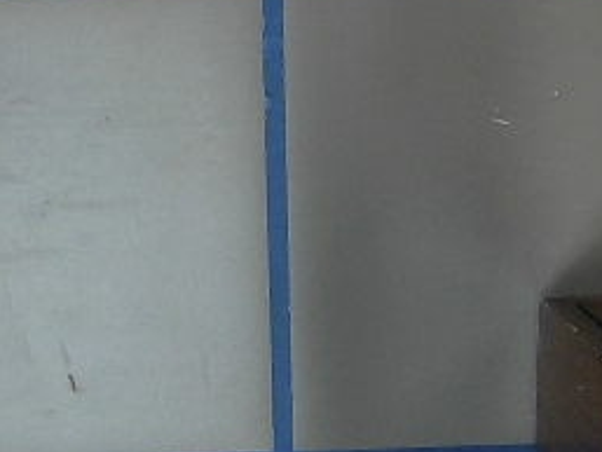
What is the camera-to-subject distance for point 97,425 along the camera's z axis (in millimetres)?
526

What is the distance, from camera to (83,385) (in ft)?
1.714

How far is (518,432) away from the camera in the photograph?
1.767 ft

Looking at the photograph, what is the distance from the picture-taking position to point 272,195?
0.512 metres

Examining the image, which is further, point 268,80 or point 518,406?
point 518,406

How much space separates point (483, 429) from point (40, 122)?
25.9cm

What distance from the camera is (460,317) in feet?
1.728

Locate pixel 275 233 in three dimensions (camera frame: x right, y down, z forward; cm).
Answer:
(-1.2, 0.3, 51.5)

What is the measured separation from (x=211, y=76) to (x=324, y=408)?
16.9cm

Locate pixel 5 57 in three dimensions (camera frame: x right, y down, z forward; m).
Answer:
(-0.137, -0.078, 0.494)

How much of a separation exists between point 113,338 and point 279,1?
0.179 m

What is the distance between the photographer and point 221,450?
53.1 cm

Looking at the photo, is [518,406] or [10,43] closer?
[10,43]

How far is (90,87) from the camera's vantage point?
49.9cm

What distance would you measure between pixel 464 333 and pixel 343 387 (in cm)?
6.4

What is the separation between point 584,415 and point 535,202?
0.333ft

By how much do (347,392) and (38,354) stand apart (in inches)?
5.93

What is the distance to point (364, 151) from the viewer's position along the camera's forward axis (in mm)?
510

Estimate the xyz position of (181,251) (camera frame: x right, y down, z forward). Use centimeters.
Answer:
(-5.7, 1.2, 51.4)

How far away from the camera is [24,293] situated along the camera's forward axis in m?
0.513
